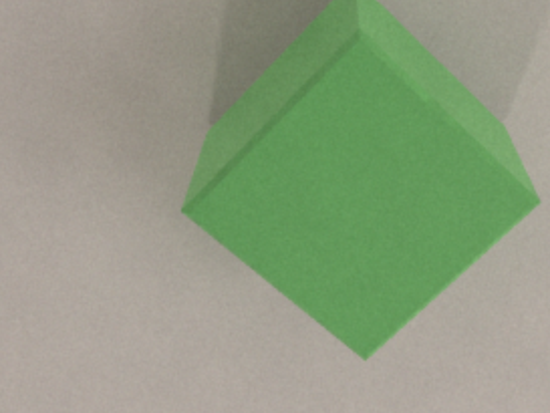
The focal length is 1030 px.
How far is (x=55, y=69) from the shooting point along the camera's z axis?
0.23m

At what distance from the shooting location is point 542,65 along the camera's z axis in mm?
228

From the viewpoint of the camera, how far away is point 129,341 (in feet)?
0.86

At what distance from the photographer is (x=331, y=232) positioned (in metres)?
0.19

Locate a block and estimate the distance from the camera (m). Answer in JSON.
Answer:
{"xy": [359, 174], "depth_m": 0.189}
